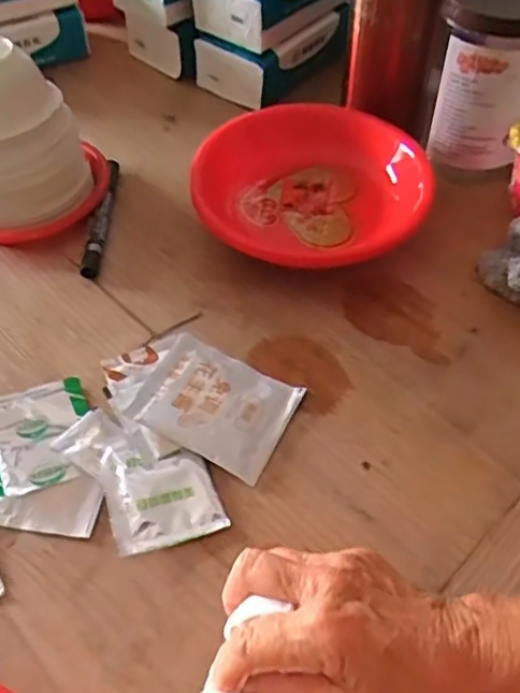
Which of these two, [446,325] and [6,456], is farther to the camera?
[446,325]

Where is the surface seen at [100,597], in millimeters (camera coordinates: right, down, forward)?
(-90, 141, 379)

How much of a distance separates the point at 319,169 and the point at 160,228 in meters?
0.15

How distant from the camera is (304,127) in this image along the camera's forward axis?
1.884 ft

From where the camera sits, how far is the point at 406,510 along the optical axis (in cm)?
40.9

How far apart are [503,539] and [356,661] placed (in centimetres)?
14.1

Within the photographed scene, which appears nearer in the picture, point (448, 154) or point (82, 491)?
point (82, 491)

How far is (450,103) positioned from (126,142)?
298mm

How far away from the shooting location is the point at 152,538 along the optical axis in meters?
0.39

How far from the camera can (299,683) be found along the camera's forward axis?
32.2cm

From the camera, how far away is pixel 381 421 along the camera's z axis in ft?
1.48

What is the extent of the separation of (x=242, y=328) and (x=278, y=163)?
6.47 inches

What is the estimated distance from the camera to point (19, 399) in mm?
453

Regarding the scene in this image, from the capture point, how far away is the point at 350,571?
334 mm

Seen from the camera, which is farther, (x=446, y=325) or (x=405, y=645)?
(x=446, y=325)

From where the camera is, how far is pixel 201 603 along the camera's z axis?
0.38m

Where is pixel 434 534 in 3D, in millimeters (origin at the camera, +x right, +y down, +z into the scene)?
(103, 111, 401)

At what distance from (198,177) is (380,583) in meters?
0.32

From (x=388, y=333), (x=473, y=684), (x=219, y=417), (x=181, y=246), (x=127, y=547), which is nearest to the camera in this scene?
(x=473, y=684)

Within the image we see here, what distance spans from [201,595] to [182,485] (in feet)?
0.21

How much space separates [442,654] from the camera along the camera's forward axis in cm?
30.6

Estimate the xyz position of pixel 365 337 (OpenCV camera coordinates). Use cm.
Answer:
(7.7, -0.7, 49.0)

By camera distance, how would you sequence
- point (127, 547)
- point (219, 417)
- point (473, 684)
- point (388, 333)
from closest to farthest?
point (473, 684), point (127, 547), point (219, 417), point (388, 333)
